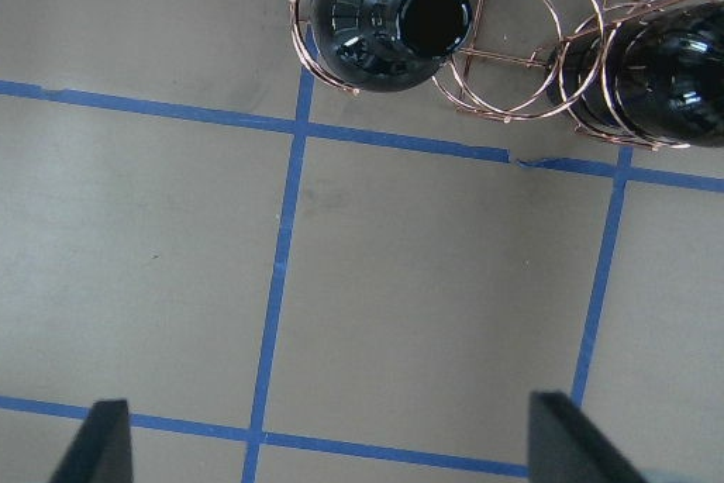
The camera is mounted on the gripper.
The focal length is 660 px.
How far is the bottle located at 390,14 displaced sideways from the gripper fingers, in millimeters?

28 millimetres right

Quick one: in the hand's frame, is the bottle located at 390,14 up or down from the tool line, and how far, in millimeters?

103 millimetres up

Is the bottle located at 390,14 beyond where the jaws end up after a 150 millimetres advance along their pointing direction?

no

